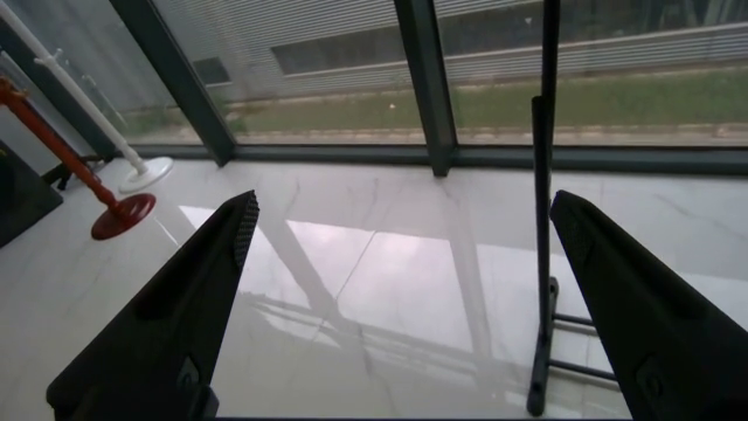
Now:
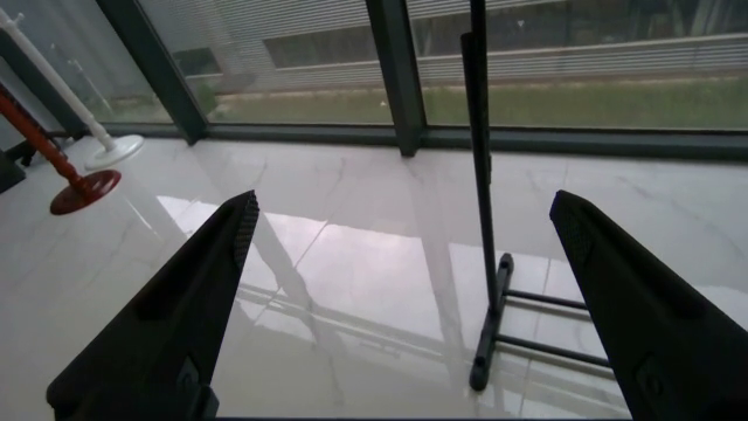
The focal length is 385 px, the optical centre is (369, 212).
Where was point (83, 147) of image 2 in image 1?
[114, 170]
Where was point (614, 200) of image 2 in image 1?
[652, 219]
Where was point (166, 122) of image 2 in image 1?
[195, 143]
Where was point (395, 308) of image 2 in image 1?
[446, 333]
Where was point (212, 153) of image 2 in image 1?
[242, 175]
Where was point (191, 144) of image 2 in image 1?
[221, 166]
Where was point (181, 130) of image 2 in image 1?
[211, 152]
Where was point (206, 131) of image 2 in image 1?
[235, 152]
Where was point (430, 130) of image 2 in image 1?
[461, 149]
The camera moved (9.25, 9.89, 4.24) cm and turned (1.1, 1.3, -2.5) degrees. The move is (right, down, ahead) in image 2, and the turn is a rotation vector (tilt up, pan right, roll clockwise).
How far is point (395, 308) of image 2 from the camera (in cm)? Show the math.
Match in image 1: (446, 333)
Lens distortion: small
With the camera's turn undone = (446, 333) rotated by (-1.1, -1.3, 2.5) degrees = (432, 344)
Parallax in x = 432 - 395 = 37 px
Pixels from centre = 432 - 369 = 63 px
Depth = (focal length * move right - pixels from centre * move ahead) / parallax = (385 * 9.25 - 63 * 4.24) / 37 = (3561.25 - 267.12) / 37 = 3294.13 / 37 = 89.0 cm
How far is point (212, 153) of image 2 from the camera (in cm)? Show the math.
Match in image 1: (242, 175)
Lens distortion: small
With the camera's turn undone = (242, 175) rotated by (-1.1, -1.3, 2.5) degrees = (234, 176)
Parallax in y = 176 - 153 = 23 px
Pixels from centre = 176 - 212 = -36 px
Depth = (focal length * move down - pixels from centre * move ahead) / parallax = (385 * 9.89 - (-36) * 4.24) / 23 = (3807.65 - (-152.64)) / 23 = 3960.29 / 23 = 172.2 cm
